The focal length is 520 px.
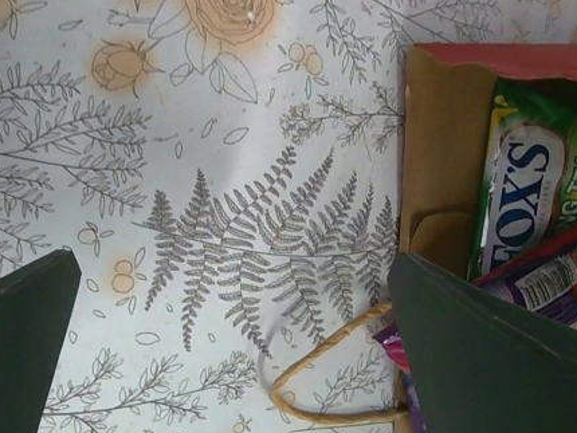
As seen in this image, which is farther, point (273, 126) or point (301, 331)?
point (301, 331)

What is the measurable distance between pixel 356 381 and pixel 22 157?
199 mm

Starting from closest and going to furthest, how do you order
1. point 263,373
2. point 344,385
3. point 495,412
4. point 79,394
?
point 495,412
point 79,394
point 263,373
point 344,385

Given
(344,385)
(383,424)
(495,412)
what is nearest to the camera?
(495,412)

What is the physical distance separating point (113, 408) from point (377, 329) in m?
0.140

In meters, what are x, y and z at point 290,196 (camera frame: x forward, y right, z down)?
(0.239, 0.001, -0.009)

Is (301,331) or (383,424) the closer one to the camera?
(301,331)

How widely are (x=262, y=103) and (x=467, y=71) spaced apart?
0.393ft

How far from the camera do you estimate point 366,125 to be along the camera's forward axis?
0.835 ft

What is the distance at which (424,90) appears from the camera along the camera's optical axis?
264mm

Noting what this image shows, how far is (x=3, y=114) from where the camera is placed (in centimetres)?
17.0

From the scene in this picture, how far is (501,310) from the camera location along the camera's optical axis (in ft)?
0.342

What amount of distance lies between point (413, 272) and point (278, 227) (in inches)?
4.22

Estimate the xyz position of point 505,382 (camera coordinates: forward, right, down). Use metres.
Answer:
(0.092, 0.036, 0.028)

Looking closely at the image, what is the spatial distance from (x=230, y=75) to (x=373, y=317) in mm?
146

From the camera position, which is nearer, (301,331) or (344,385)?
(301,331)

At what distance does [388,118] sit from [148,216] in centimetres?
12.9

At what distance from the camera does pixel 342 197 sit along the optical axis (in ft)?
0.836

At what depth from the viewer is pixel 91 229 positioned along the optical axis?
0.193 m

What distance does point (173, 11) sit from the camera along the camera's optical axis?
0.195m

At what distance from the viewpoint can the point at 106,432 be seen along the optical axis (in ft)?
0.695

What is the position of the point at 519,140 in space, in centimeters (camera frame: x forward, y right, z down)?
(28.5, 12.2, -4.1)

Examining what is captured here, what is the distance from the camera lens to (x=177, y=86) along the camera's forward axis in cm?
20.1
